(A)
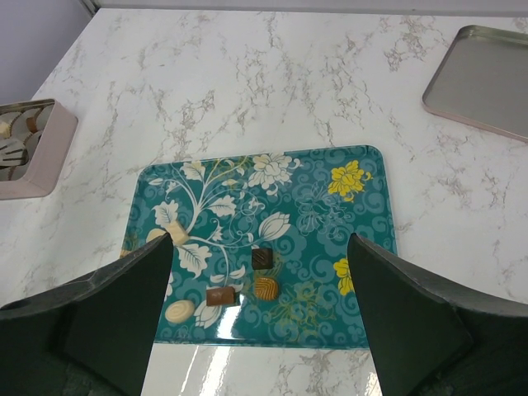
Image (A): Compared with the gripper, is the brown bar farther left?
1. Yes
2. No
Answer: 1
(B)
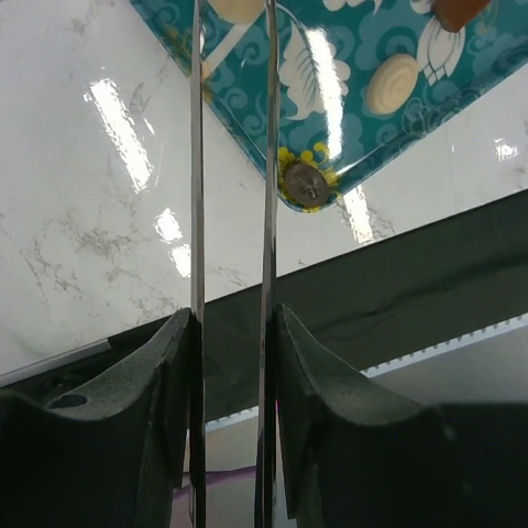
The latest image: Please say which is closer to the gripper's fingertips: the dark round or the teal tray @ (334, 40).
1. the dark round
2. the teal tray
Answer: 1
